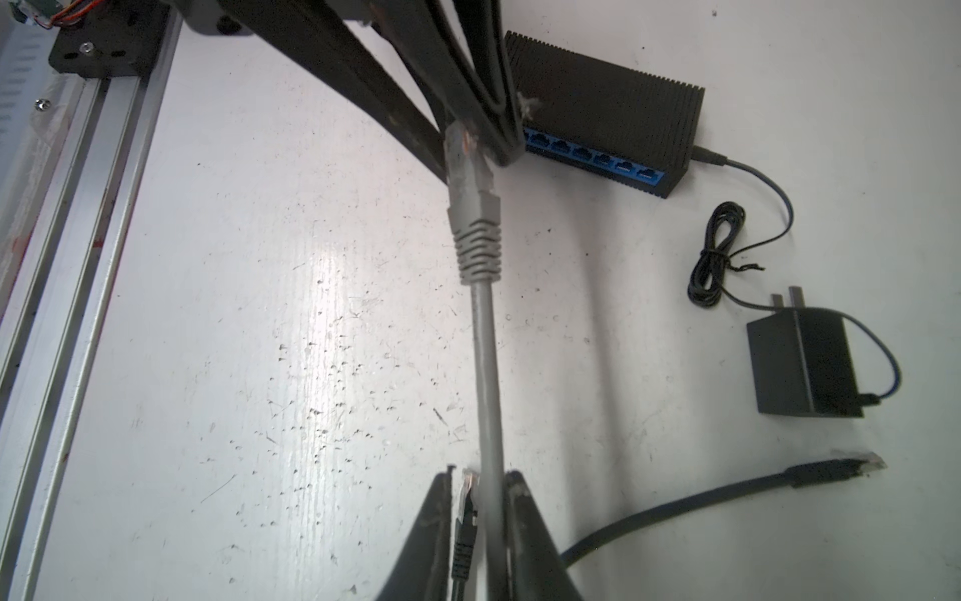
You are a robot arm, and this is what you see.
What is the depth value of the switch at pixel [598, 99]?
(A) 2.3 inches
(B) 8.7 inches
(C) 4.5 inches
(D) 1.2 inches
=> (B)
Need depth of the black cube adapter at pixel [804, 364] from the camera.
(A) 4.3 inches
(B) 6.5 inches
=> (B)
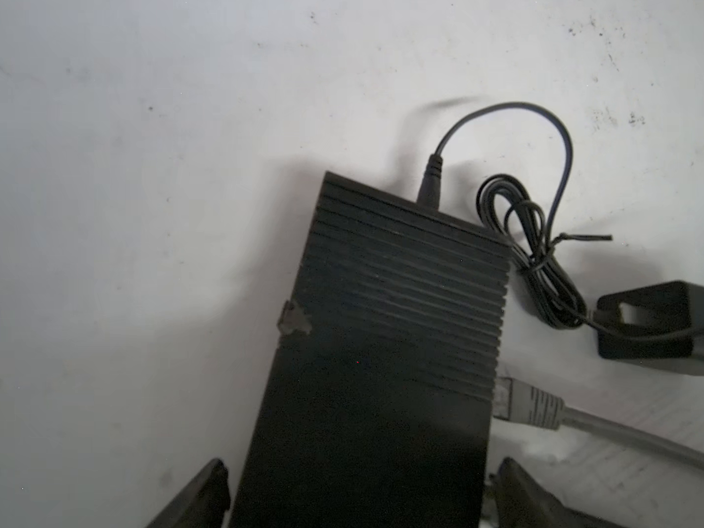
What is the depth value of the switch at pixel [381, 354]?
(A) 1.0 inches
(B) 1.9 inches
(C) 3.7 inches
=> (C)
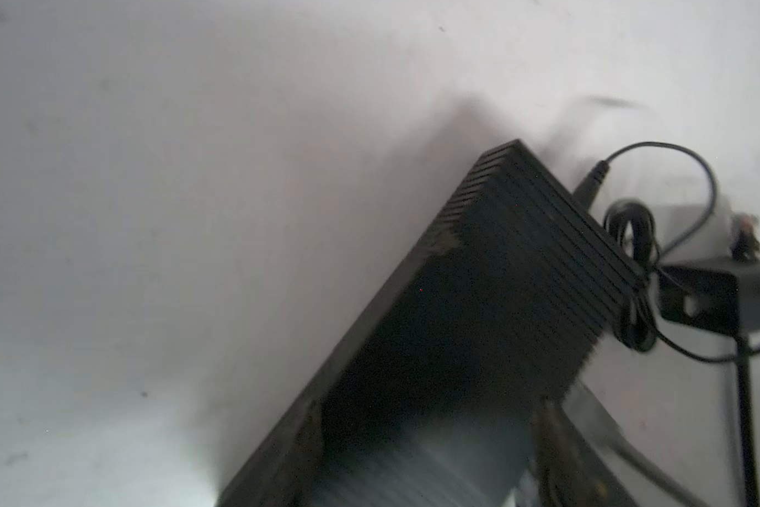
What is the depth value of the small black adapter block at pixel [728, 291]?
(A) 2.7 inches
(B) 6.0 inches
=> (B)
